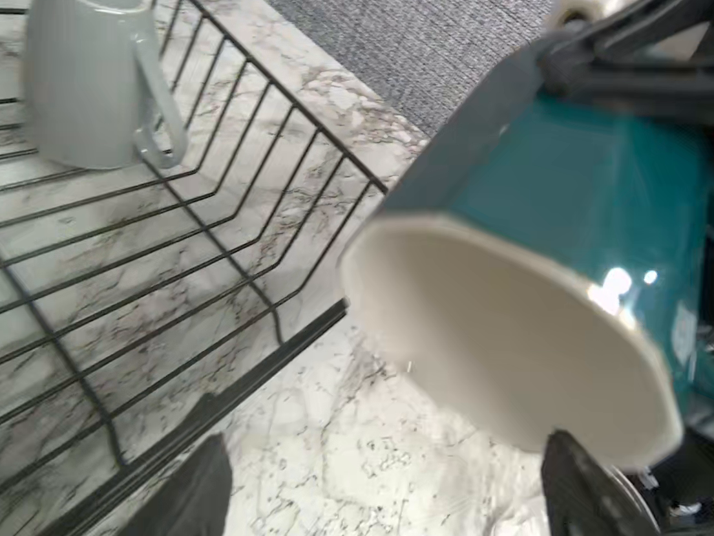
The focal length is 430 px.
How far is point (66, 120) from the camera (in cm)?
27.4
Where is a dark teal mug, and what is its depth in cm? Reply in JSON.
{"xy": [522, 264], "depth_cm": 7.4}
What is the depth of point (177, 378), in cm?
25.9
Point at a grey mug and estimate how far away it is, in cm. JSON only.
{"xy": [100, 105], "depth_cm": 27.4}
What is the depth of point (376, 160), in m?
0.529
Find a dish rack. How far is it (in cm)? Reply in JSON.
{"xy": [13, 321], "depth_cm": 23.9}
